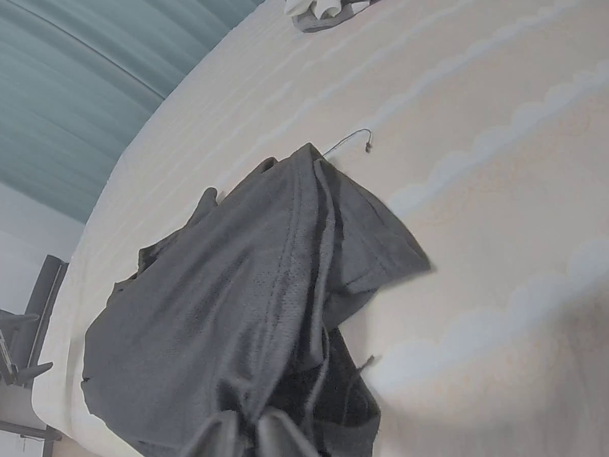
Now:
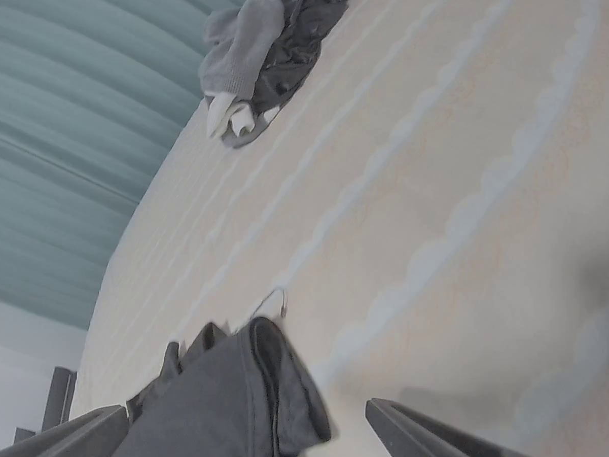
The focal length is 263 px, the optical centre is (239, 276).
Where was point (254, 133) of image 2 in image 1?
[337, 19]
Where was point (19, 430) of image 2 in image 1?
[2, 312]
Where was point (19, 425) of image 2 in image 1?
[2, 308]
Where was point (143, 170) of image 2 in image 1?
[178, 67]
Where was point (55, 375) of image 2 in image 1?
[46, 263]
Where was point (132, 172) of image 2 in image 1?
[167, 67]
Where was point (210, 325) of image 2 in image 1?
[270, 159]
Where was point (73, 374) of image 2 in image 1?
[65, 263]
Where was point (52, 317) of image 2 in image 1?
[53, 206]
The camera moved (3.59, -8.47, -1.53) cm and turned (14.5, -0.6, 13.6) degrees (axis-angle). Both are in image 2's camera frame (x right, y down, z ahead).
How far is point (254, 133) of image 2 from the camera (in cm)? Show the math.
Match in image 1: (337, 19)
Lens distortion: too large to triangulate
Estimated depth ≈ 33.3 cm
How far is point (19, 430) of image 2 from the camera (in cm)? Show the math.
Match in image 1: (2, 312)
Lens distortion: too large to triangulate
Estimated depth ≈ 165.9 cm
